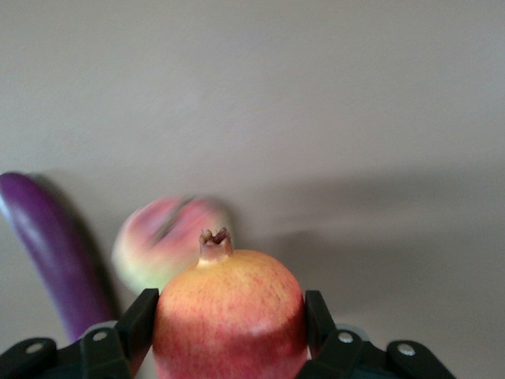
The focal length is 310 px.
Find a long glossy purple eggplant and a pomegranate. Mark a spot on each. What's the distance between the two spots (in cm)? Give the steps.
Long glossy purple eggplant: at (55, 245), depth: about 25.7 cm
Pomegranate: at (230, 317), depth: about 12.1 cm
Difference in the image plane: about 16.0 cm
Depth difference = 25.7 - 12.1 = 13.6 cm
Distance = sqrt(difference in the image plane^2 + depth difference^2) = sqrt(16.0^2 + 13.6^2) = 21.0 cm
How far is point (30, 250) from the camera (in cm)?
25.8
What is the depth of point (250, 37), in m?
0.244
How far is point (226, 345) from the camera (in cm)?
11.8
